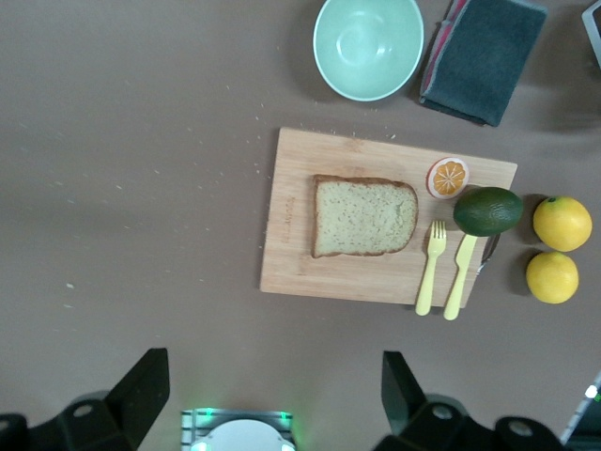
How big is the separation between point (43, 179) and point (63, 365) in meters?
0.309

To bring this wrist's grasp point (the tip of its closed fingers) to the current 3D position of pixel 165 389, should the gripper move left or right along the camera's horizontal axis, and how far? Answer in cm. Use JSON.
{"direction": "left", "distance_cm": 4.5}

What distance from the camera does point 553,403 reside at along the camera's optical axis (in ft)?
2.298

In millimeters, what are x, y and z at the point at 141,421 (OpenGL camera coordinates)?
(-56, -67, -125)

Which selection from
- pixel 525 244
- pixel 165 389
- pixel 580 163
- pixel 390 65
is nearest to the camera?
pixel 165 389

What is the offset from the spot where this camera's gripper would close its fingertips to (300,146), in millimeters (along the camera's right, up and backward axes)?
(7, 163, -298)

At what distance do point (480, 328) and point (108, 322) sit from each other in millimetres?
604

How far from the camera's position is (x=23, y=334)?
54.9cm

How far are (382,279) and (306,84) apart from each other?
298mm

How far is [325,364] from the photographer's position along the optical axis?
24.31 inches

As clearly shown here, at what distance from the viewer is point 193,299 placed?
0.550m

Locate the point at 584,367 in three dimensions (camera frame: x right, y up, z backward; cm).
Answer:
(52.4, -26.2, -67.0)

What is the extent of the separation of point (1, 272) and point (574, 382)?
0.984m

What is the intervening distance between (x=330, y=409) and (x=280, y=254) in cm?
33.6

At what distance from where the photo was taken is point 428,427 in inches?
3.86

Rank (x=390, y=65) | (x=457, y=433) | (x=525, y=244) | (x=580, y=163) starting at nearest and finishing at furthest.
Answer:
(x=457, y=433), (x=390, y=65), (x=580, y=163), (x=525, y=244)

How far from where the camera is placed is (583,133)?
19.62 inches

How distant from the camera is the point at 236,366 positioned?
0.605m

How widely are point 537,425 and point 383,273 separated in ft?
1.483

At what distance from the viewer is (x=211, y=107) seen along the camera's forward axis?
448 millimetres

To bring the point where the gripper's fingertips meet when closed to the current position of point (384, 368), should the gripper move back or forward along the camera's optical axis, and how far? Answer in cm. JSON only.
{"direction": "back", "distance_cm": 2.2}

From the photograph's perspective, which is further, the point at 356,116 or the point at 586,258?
the point at 586,258

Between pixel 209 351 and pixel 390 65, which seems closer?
pixel 390 65

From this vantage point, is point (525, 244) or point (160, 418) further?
point (160, 418)

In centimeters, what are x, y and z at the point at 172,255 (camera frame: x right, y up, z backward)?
(-18.7, -4.0, -51.9)

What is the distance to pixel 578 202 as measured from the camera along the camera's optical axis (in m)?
0.498

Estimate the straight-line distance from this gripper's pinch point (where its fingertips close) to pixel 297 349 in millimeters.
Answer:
461
